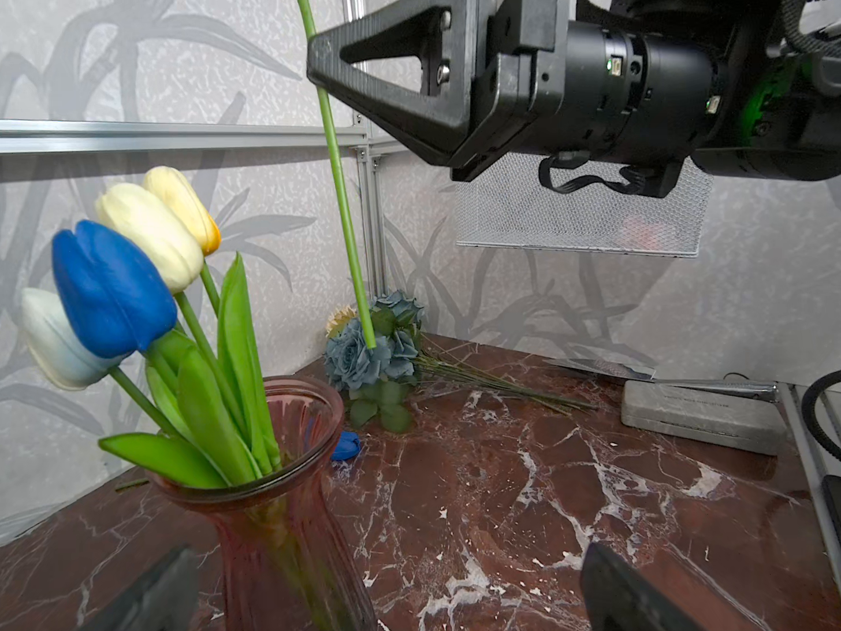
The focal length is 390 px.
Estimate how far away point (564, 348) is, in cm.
75.6
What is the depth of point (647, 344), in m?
0.671
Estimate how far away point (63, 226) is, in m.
0.470
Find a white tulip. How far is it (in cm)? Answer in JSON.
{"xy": [73, 367], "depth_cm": 16.5}
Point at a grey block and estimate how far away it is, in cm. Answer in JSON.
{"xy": [739, 423], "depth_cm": 46.0}
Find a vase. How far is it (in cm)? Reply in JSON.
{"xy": [300, 615], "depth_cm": 21.9}
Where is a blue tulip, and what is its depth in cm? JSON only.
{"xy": [118, 305], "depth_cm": 12.7}
